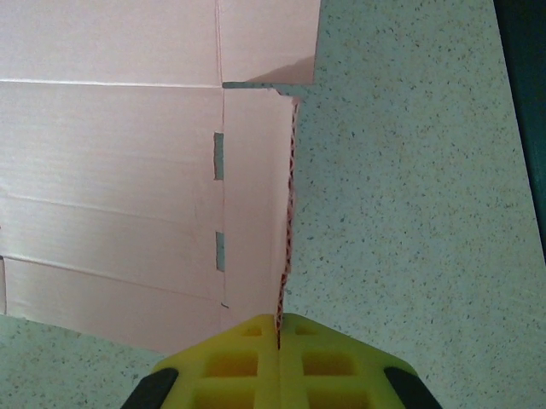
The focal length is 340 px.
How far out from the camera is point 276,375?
0.198 ft

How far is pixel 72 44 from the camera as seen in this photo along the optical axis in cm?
14.5

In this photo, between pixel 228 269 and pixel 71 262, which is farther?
pixel 71 262

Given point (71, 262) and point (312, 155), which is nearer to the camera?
point (71, 262)

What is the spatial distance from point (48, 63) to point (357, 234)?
0.24 m

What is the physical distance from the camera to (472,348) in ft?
1.13

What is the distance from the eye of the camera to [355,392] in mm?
58

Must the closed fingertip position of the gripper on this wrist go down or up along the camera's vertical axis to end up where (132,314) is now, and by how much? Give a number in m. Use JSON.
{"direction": "down", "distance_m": 0.023}

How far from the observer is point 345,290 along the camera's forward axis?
28.9cm

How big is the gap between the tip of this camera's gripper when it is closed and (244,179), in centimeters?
6.8

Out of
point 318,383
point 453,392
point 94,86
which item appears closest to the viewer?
point 318,383

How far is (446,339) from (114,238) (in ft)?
1.06

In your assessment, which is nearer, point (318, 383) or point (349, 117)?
point (318, 383)

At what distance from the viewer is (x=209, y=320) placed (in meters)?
0.17

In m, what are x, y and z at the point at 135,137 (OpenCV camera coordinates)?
(-0.063, -0.032, 0.150)

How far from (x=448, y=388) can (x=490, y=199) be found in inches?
7.83

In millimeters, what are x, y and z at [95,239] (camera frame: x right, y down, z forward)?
(-92, 16, 171)

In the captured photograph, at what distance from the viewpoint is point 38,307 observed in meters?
0.20

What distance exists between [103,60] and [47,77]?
0.104 feet

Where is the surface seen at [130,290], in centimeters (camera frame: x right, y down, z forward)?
(-7.6, 4.3, 17.5)

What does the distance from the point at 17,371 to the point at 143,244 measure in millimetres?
146

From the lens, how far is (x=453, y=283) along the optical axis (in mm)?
328

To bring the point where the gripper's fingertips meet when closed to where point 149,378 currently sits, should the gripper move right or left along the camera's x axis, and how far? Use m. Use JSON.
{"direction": "left", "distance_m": 0.024}

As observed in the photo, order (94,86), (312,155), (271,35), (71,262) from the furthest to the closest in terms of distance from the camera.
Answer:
(312,155)
(71,262)
(94,86)
(271,35)

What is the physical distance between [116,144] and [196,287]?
7.7 centimetres

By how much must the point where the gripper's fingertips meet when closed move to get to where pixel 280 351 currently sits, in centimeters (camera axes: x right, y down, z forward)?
(0.0, -0.5, -2.4)

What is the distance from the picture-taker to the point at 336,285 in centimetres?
28.6
